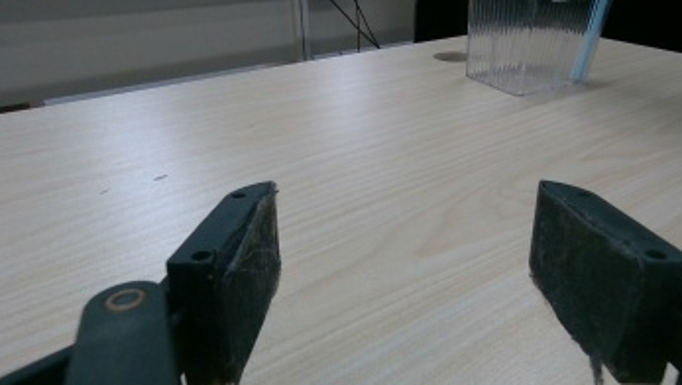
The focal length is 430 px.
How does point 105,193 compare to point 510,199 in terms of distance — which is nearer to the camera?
point 510,199

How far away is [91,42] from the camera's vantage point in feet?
4.294

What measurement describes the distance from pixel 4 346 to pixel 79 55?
1.389 m

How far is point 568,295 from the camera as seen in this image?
0.083m

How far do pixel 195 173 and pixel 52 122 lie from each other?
0.174 meters

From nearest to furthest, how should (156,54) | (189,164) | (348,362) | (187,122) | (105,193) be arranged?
(348,362), (105,193), (189,164), (187,122), (156,54)

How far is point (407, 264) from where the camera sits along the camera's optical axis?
0.668 ft

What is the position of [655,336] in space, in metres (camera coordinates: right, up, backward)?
(0.050, -0.023, -0.065)

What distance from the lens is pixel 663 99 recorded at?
373mm

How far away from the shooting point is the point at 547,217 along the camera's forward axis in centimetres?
8.9

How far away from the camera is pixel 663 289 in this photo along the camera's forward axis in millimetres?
62

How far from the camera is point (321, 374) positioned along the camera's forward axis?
156 millimetres

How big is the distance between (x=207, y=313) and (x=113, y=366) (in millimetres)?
17

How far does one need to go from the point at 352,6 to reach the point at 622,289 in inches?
69.56

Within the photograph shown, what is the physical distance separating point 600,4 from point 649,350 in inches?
15.82

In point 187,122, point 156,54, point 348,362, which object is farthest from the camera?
point 156,54

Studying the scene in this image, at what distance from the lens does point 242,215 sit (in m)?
0.083

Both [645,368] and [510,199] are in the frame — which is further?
[510,199]

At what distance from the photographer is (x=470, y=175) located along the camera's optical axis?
270 mm

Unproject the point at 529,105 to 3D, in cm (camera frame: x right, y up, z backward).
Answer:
(17.0, 7.9, -37.0)

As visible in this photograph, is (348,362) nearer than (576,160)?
Yes

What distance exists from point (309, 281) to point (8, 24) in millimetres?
1425

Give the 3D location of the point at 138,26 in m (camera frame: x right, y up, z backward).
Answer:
(-0.626, 0.517, -1.349)
